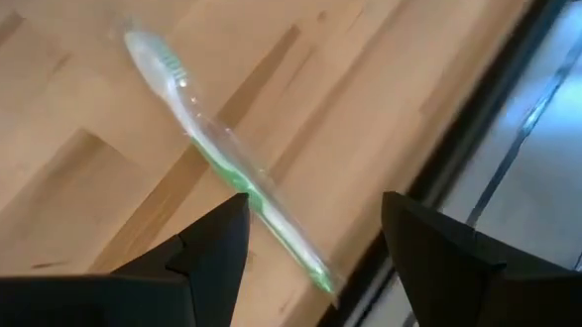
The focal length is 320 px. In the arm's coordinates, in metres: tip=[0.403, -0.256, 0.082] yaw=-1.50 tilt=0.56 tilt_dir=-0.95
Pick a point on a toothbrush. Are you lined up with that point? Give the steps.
Toothbrush: at (219, 168)
Spot straight below the gripper: (248, 174)
Error right in the image ~ -0.016 m
Error up in the image ~ 0.004 m
Image right, in the arm's axes = (cos(yaw), sin(yaw)) = (cos(-1.50), sin(-1.50)) = (0.071, -0.997)
Image up, in the arm's axes = (-sin(yaw), cos(yaw)) = (0.997, 0.071)
Move = error right * image right + error up * image up = -0.016 * (0.071, -0.997) + 0.004 * (0.997, 0.071) = (0.003, 0.016) m
Target = tip + move = (0.403, -0.256) + (0.003, 0.016) = (0.406, -0.240) m
Distance to move = sqrt(0.003**2 + 0.016**2) = 0.016 m
Lined up (within 0.02 m)? 0.016 < 0.02, so yes
